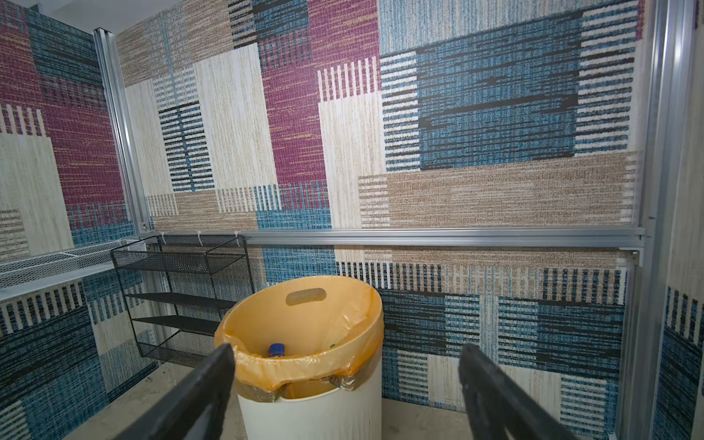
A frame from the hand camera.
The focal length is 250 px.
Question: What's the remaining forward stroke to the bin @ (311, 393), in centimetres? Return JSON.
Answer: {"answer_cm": 13.6}

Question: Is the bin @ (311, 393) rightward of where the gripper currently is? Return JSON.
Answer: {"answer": false}

